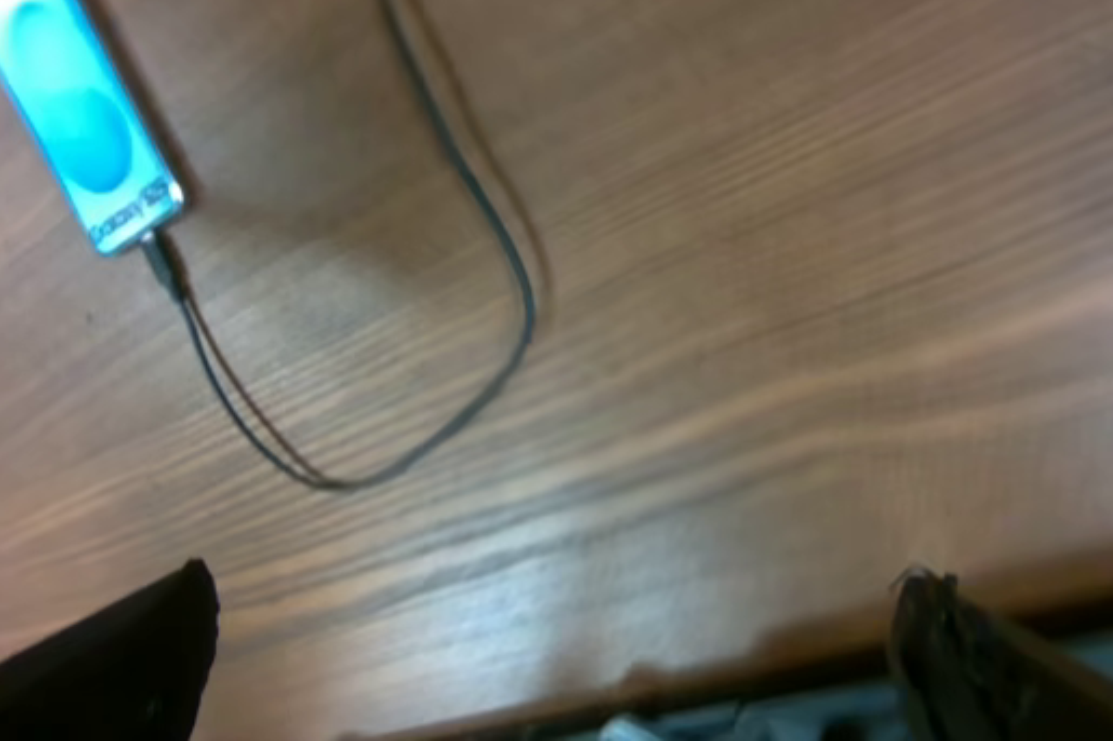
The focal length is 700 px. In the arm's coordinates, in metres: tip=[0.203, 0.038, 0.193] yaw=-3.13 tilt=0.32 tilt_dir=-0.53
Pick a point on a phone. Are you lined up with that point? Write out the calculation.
Phone: pixel (22, 7)
Going straight down, the gripper lands at: (695, 310)
Error right in the image ≈ -0.327 m
Error up in the image ≈ 0.128 m
Image right, in the arm's axes = (cos(yaw), sin(yaw)) = (cos(-3.13), sin(-3.13)) = (-1.000, -0.012)
Image up, in the arm's axes = (-sin(yaw), cos(yaw)) = (0.012, -1.000)
Move = error right × image right + error up × image up = -0.327 × (-1.000, -0.012) + 0.128 × (0.012, -1.000) = (0.329, -0.124) m
Target = tip + move = (0.203, 0.038) + (0.329, -0.124) = (0.532, -0.086) m
Length of the move = √(0.329² + (-0.124)²) = 0.352 m
Lined up (within 0.02 m)? 0.352 ≥ 0.02, so no
